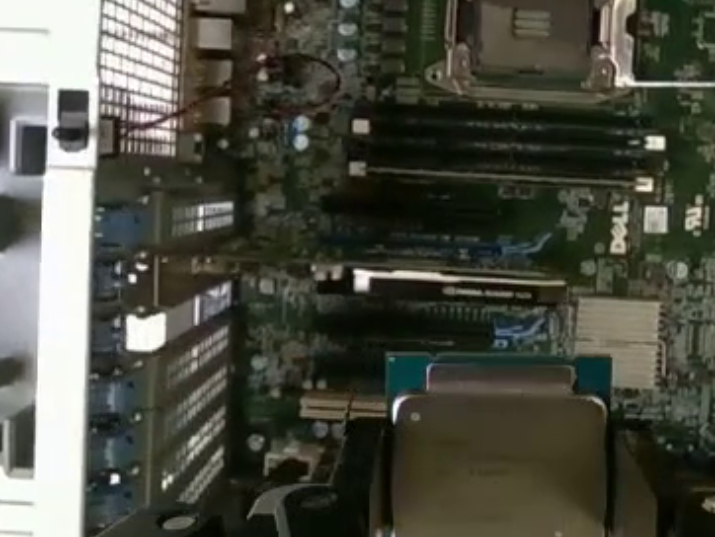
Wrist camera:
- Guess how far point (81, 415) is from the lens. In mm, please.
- 264 millimeters
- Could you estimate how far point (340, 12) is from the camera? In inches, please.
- 15.2 inches
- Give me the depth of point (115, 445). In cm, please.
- 29.6 centimeters
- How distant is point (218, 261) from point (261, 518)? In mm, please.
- 244 millimeters
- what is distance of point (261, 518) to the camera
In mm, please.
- 119 millimeters
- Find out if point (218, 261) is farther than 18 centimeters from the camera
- yes
